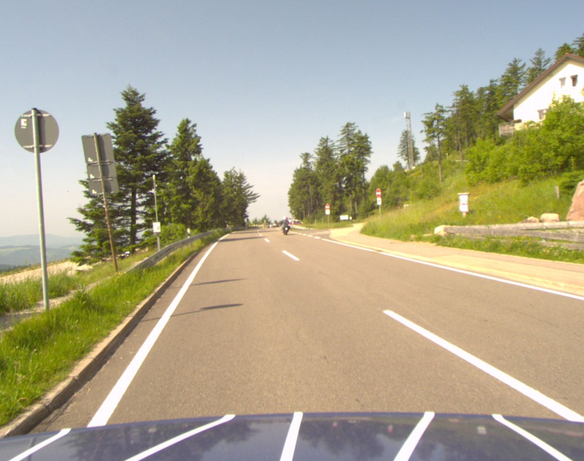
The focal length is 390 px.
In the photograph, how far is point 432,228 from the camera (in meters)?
19.1

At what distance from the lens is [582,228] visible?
1195cm

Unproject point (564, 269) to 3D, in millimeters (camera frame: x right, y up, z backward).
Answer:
(6492, -927, -9152)

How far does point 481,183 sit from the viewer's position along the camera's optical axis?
28824 millimetres

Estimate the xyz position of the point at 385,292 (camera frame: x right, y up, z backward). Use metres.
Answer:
(1.96, -1.30, -8.16)

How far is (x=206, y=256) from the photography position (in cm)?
1799

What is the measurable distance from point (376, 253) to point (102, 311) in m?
11.7

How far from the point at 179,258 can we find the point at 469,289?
9501 millimetres

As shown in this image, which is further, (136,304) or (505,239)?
(505,239)

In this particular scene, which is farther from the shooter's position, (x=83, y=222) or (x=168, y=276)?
(x=83, y=222)

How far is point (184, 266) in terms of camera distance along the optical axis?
1378 cm

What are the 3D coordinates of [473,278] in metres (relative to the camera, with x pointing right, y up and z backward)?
(4.43, -1.16, -9.41)

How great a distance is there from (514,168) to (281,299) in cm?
2493

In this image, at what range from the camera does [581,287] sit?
732cm

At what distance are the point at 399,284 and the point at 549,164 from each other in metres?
17.1

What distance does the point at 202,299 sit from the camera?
837 cm

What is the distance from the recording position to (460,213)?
20.8m

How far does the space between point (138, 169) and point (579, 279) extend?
24.8 metres

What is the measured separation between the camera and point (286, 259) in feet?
49.7

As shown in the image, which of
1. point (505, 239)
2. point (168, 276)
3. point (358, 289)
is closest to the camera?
point (358, 289)

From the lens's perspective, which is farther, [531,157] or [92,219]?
[92,219]

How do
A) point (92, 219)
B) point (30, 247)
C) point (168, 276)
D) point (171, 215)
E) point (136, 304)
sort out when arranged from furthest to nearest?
point (171, 215), point (92, 219), point (168, 276), point (136, 304), point (30, 247)

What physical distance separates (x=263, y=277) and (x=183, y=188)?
128ft
